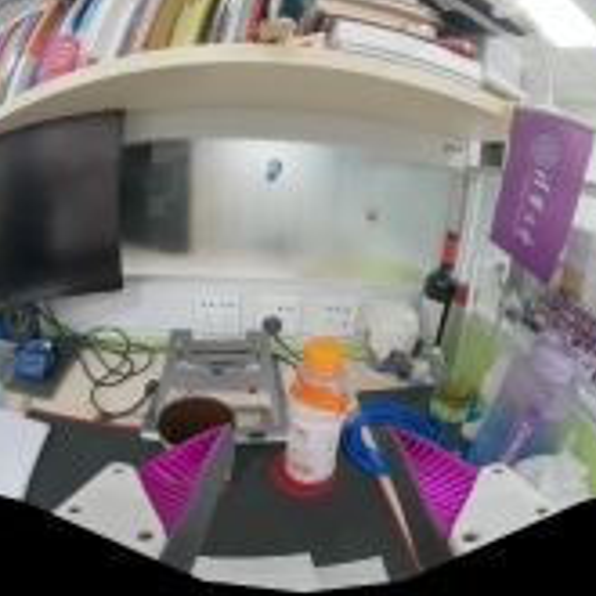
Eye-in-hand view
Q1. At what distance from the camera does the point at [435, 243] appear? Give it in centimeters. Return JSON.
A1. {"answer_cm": 63.2}

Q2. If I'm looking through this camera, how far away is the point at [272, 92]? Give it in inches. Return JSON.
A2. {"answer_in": 14.5}

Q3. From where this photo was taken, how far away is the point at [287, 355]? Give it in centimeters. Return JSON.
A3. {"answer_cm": 62.6}

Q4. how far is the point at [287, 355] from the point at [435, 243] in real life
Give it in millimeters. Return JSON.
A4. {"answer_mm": 395}

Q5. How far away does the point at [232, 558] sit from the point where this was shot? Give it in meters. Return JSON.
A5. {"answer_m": 0.245}

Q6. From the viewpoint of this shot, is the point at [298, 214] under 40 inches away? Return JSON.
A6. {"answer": true}

